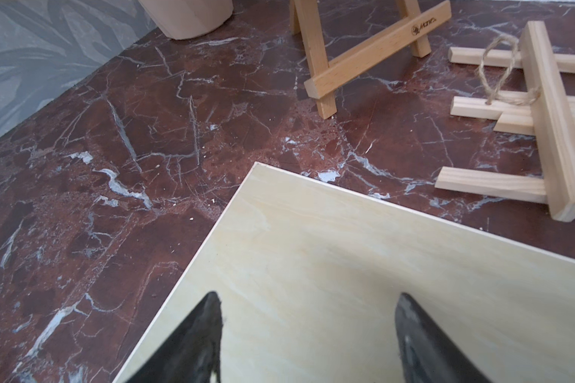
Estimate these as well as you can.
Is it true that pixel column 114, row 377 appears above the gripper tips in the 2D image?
No.

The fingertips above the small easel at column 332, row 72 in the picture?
No.

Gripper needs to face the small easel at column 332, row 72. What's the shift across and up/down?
0.025 m to the right and 0.044 m up to line up with the small easel at column 332, row 72.

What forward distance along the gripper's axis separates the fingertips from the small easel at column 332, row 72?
0.204 m.

